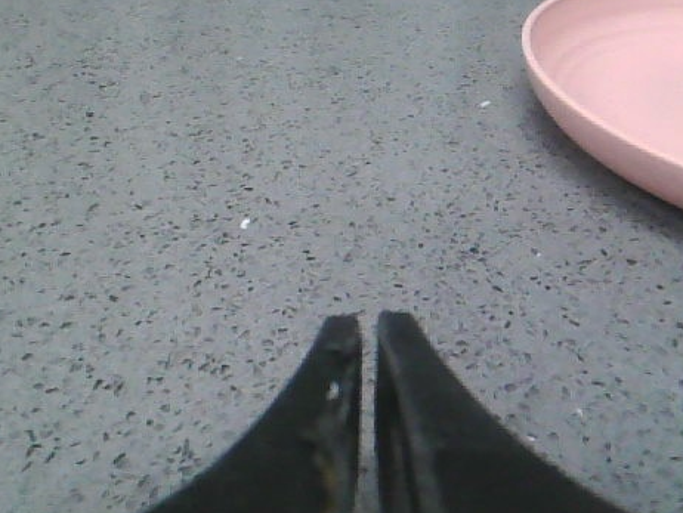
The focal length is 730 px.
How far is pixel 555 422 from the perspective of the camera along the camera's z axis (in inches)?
6.49

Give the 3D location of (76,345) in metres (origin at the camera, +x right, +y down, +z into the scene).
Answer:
(-0.063, 0.021, 0.179)

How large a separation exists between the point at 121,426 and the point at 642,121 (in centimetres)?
20.9

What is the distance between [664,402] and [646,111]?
0.143 metres

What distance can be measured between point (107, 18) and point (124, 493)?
0.250 meters

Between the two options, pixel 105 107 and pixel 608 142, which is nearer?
pixel 608 142

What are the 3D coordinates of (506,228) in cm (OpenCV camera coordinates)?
(5.0, -0.8, 21.8)

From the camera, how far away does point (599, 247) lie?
21.2 centimetres

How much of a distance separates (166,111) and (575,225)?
0.150 metres

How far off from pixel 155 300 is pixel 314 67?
14.7cm

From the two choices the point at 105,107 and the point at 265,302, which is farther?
the point at 105,107

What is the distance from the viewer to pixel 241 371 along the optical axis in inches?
6.83

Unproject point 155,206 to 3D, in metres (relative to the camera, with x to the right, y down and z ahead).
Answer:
(-0.056, -0.015, 0.222)

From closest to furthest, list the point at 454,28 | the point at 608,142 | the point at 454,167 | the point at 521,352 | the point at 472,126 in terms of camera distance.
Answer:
the point at 521,352 < the point at 608,142 < the point at 454,167 < the point at 472,126 < the point at 454,28

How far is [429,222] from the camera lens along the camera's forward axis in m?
0.219

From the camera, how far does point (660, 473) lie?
15.6 cm

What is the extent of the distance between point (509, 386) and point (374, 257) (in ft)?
0.177

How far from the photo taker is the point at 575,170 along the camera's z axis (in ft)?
0.800

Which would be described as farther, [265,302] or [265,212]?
[265,212]

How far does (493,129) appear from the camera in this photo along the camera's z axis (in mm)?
264

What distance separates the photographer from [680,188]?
0.202 m

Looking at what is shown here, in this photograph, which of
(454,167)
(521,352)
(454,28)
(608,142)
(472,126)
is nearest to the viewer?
(521,352)

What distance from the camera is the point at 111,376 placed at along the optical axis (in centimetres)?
17.2
